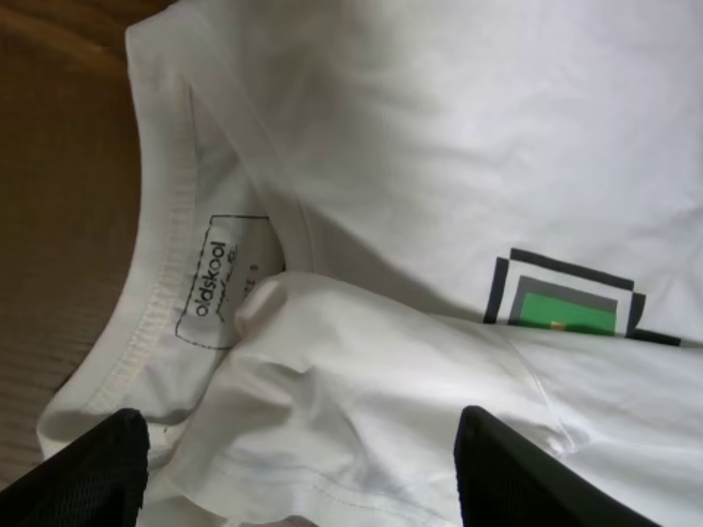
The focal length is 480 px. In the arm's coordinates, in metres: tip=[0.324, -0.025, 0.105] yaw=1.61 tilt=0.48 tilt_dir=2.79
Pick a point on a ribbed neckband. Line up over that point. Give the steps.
Ribbed neckband: at (150, 264)
Where the gripper would land: (242, 348)
Error right in the picture ≈ -0.037 m
Error up in the picture ≈ 0.032 m
Picture right, in the arm's axes = (cos(yaw), sin(yaw)) = (cos(1.61), sin(1.61)) = (-0.039, 0.999)
Picture up, in the arm's axes = (-sin(yaw), cos(yaw)) = (-0.999, -0.039)
Move = error right × picture right + error up × picture up = -0.037 × (-0.039, 0.999) + 0.032 × (-0.999, -0.039) = (-0.031, -0.038) m
New position = tip + move = (0.324, -0.025) + (-0.031, -0.038) = (0.293, -0.063) m
Length of the move = √((-0.031)² + (-0.038)²) = 0.049 m
Lined up already (within 0.02 m)? 0.049 ≥ 0.02, so no
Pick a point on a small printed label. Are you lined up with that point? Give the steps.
Small printed label: at (213, 278)
Where the gripper would land: (242, 348)
Error right in the picture ≈ -0.010 m
Error up in the picture ≈ 0.026 m
Picture right, in the arm's axes = (cos(yaw), sin(yaw)) = (cos(1.61), sin(1.61)) = (-0.039, 0.999)
Picture up, in the arm's axes = (-sin(yaw), cos(yaw)) = (-0.999, -0.039)
Move = error right × picture right + error up × picture up = -0.010 × (-0.039, 0.999) + 0.026 × (-0.999, -0.039) = (-0.026, -0.011) m
New position = tip + move = (0.324, -0.025) + (-0.026, -0.011) = (0.298, -0.036) m
Length of the move = √((-0.026)² + (-0.011)²) = 0.028 m
Lined up (within 0.02 m)? 0.028 ≥ 0.02, so no
